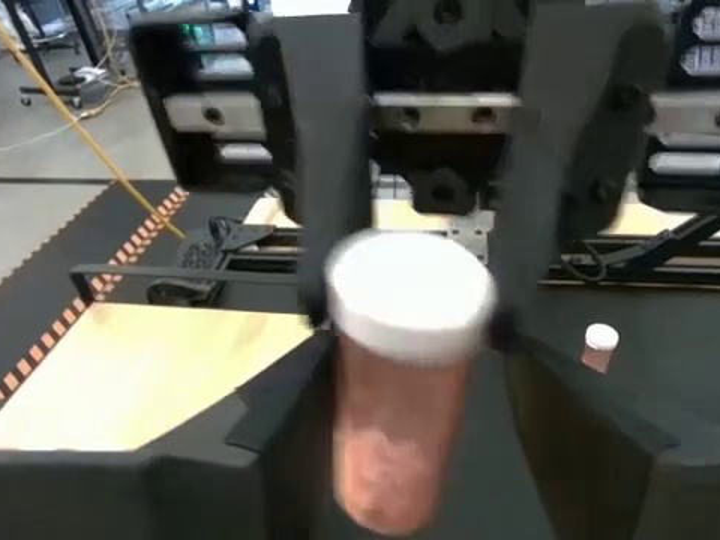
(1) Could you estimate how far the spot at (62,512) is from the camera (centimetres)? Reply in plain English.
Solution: Relative to the camera, the spot at (62,512) sits at a depth of 3.7 centimeters.
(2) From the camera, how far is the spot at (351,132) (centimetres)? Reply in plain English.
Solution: The distance between the lens and the spot at (351,132) is 10.1 centimeters.
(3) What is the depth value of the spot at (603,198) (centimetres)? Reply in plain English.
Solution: In camera coordinates, the spot at (603,198) has a depth of 13.2 centimeters.
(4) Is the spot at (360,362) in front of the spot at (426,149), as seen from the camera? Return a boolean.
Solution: true
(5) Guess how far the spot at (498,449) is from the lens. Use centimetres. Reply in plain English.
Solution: The estimated depth of the spot at (498,449) from the camera is 41.4 centimeters.
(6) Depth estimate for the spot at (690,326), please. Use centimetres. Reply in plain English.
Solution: The spot at (690,326) has a depth from the camera of 50.2 centimeters.
